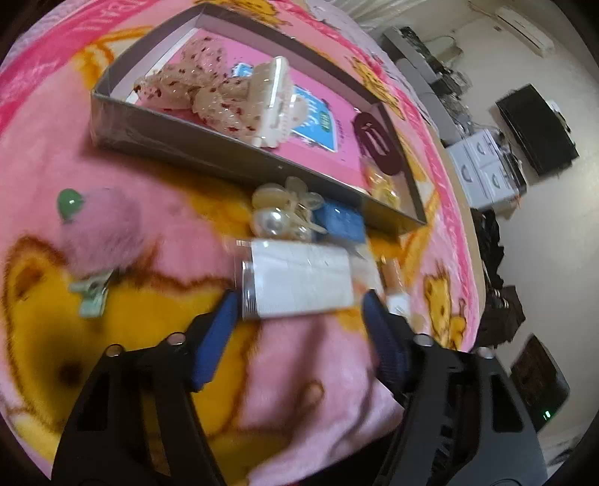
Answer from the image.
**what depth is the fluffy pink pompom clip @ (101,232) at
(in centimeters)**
The camera is 5.9 centimeters from the fluffy pink pompom clip @ (101,232).

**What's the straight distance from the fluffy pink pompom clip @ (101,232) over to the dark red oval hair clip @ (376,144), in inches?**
Roughly 10.7 inches in a straight line.

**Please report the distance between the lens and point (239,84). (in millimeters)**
135 millimeters.

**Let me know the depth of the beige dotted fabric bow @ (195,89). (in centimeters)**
I'd estimate 11.2 centimeters.

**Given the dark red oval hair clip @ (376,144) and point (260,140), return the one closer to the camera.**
I'd say point (260,140).

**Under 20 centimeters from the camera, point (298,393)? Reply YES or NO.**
YES

